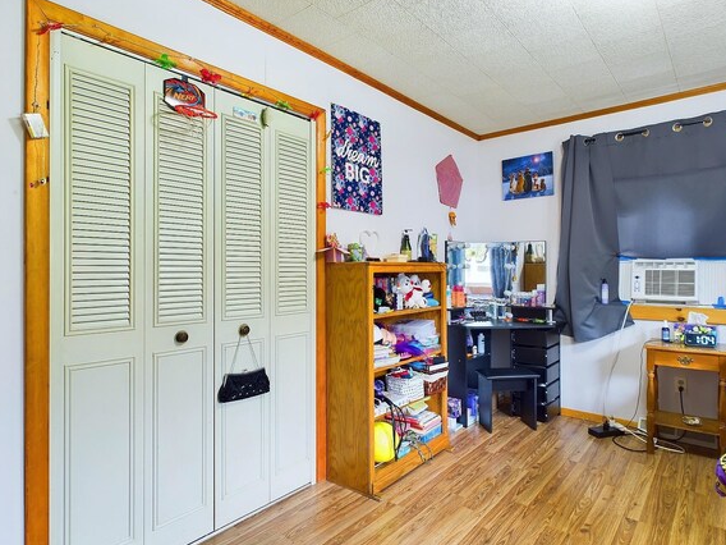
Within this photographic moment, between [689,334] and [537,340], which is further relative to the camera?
[537,340]

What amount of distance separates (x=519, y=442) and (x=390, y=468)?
1090 millimetres

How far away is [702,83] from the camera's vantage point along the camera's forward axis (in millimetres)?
2798

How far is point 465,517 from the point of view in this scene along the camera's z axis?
6.71 feet

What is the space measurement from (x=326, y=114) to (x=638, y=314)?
2636mm

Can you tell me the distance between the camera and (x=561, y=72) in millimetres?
2660

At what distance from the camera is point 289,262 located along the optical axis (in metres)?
2.29

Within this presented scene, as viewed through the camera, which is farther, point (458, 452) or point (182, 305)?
point (458, 452)

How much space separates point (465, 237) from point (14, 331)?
3.16 meters

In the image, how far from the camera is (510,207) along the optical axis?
378cm

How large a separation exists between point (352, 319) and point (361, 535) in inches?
40.3

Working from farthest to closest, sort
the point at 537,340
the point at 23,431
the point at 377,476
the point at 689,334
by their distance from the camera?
the point at 537,340 > the point at 689,334 > the point at 377,476 > the point at 23,431

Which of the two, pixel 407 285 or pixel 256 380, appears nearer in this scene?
pixel 256 380

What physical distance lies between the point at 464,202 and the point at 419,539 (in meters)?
2.69

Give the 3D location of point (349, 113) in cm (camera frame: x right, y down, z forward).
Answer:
(-8, -97, 265)

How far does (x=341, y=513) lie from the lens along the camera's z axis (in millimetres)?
2096

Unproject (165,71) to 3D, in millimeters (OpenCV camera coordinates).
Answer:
(-816, -833, 1818)

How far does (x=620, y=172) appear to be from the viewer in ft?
10.4

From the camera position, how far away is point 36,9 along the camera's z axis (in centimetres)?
148

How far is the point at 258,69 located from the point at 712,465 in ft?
11.3

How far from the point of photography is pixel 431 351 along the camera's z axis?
274cm

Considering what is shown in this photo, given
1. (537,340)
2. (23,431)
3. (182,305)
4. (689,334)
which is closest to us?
(23,431)

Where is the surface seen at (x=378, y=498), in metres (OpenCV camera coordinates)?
(0.09, 1.19, 2.23)
